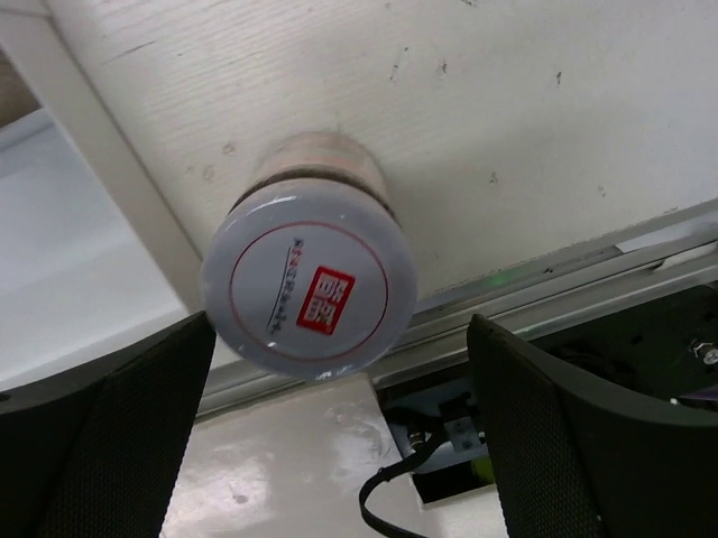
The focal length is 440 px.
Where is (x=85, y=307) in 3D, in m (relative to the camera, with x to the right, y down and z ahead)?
(-0.140, 0.016, 0.223)

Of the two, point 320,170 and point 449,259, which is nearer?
point 320,170

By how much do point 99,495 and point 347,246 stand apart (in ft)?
0.25

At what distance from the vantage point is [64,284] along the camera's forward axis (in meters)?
0.22

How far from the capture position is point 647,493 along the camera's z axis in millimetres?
61

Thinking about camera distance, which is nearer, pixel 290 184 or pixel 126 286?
pixel 290 184

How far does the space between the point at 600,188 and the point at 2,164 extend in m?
0.28

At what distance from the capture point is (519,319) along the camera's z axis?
0.25 meters

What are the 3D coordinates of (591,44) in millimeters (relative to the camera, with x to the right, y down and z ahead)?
(99, -99, 185)

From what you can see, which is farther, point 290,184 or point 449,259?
point 449,259

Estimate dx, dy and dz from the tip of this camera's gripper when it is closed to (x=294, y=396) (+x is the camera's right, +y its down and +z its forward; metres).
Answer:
(-0.032, 0.054, 0.109)

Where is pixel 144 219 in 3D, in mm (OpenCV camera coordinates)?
(-90, -24, 182)

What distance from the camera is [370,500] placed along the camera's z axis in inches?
11.76

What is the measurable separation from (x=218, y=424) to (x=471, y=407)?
15.4 cm

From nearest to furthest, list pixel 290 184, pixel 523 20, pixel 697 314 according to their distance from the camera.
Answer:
1. pixel 290 184
2. pixel 523 20
3. pixel 697 314

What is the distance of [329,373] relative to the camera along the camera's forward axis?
13.6 cm

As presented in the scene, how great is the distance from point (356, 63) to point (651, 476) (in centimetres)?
17.6

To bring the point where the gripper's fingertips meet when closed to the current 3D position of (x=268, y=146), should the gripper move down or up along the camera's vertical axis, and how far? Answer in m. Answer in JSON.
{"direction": "up", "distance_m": 0.075}

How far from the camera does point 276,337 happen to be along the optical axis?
129mm

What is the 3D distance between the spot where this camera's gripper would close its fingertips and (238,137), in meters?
0.10

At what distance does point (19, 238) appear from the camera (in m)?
0.20

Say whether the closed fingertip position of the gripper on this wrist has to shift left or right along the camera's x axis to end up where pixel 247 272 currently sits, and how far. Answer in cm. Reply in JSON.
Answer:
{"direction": "left", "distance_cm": 2.4}

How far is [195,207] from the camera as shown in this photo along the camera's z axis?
20.8 cm

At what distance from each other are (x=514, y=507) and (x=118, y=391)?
0.10m

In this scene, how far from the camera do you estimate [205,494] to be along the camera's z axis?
0.29 meters

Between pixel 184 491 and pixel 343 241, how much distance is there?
0.25 metres

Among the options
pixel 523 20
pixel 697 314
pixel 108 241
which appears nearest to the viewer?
pixel 523 20
